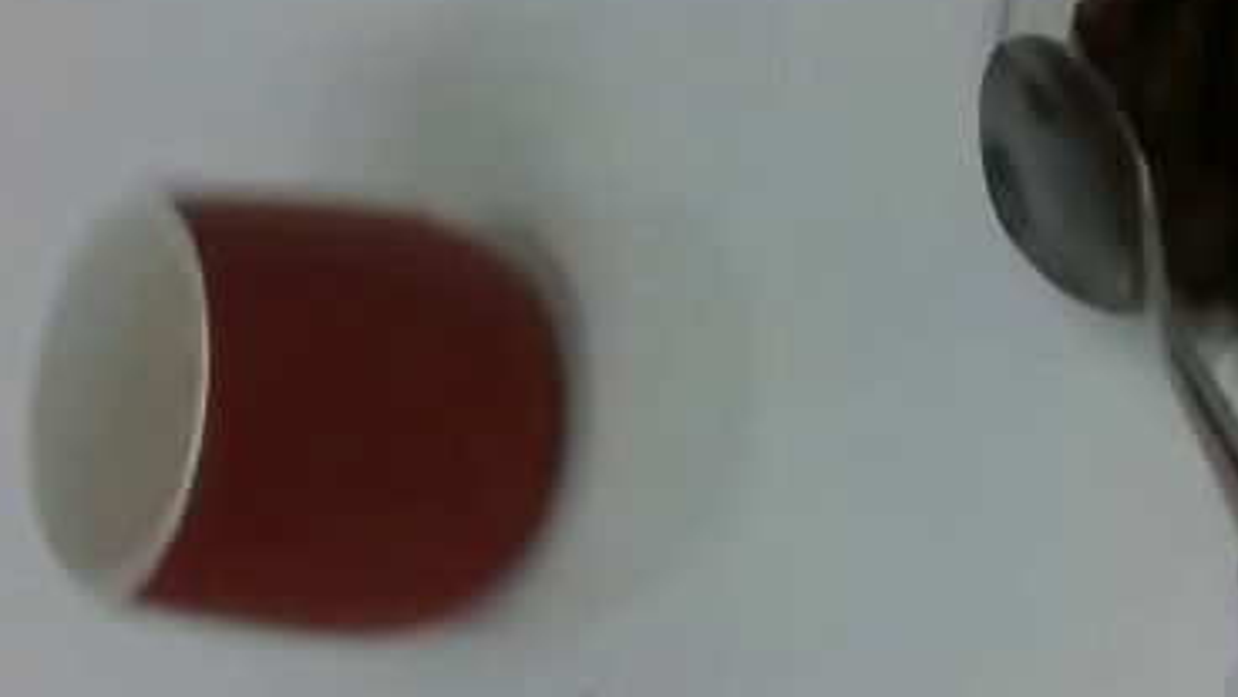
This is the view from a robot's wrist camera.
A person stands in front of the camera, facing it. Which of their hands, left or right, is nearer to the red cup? Right.
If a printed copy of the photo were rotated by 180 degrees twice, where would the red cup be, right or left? Left.
